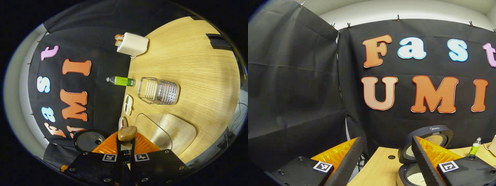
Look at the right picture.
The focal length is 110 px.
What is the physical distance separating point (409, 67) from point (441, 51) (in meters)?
0.332

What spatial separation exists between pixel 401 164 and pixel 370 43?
1.211m

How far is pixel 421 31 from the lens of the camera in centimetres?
76.6

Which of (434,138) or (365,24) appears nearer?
(434,138)

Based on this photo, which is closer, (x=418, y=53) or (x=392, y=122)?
(x=418, y=53)

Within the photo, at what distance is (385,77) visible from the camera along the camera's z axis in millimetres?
900

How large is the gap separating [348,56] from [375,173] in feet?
3.906

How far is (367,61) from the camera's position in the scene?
977 millimetres

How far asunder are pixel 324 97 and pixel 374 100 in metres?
0.445

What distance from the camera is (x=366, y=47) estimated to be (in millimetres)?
981

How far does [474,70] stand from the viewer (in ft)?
1.874

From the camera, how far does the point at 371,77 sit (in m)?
0.965

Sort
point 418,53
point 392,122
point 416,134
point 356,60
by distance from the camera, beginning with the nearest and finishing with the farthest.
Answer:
point 416,134 → point 418,53 → point 392,122 → point 356,60

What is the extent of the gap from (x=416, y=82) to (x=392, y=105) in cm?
28.8

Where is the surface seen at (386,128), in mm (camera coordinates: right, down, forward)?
(122, 368, 928)

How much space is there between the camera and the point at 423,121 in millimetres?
770

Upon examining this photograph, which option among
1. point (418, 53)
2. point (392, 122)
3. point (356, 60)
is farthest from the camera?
point (356, 60)

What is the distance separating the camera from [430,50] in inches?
29.20

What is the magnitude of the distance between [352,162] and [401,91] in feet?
2.615

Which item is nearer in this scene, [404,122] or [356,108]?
[404,122]

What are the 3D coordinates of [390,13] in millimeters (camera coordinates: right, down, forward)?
(168, -1026, 896)

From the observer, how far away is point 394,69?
0.870 metres

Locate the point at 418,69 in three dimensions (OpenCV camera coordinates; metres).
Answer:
(0.362, -0.220, 0.789)
